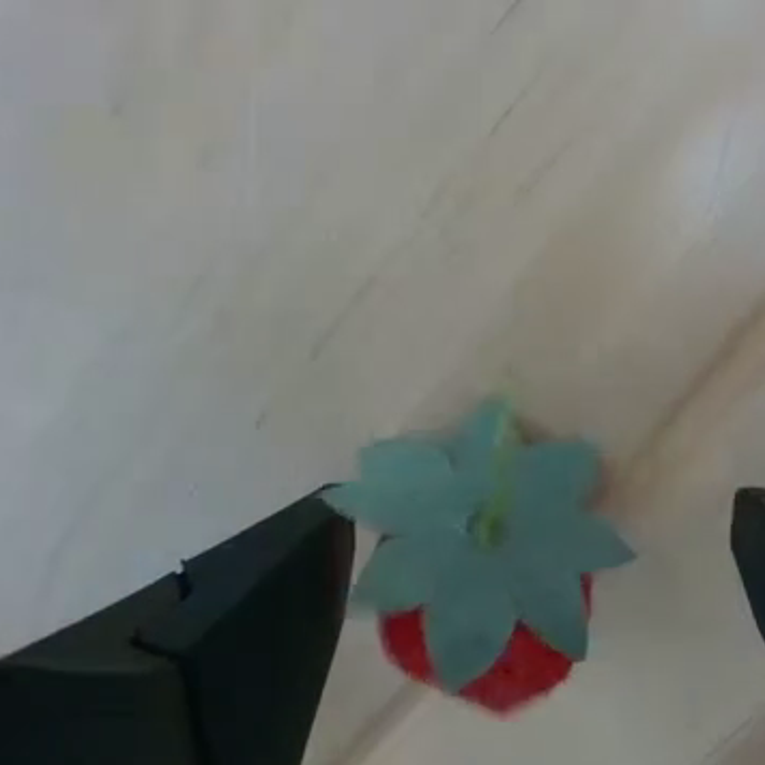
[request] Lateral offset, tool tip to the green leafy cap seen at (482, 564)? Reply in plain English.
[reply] It's 10 mm to the left.
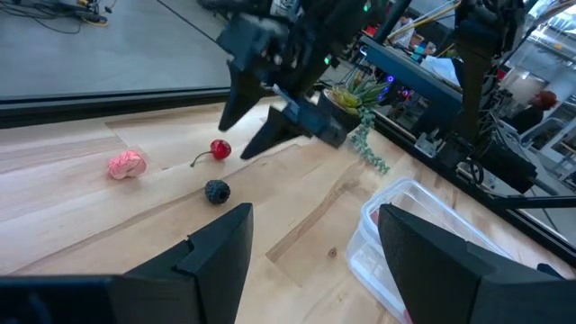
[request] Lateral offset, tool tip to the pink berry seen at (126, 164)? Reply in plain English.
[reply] It's 155 mm to the left.
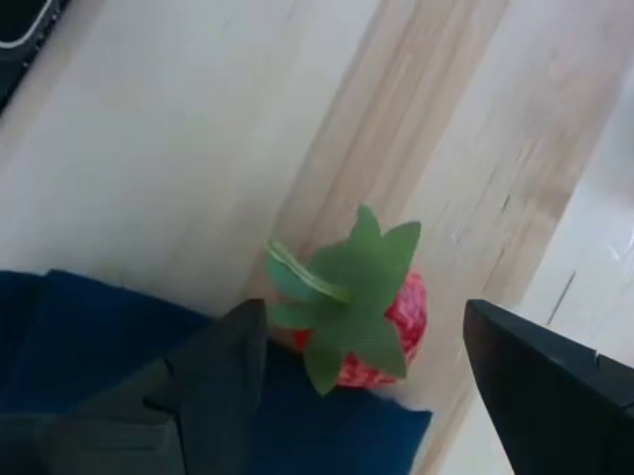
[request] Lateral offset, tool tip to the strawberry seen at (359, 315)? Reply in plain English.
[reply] It's 5 mm to the left.
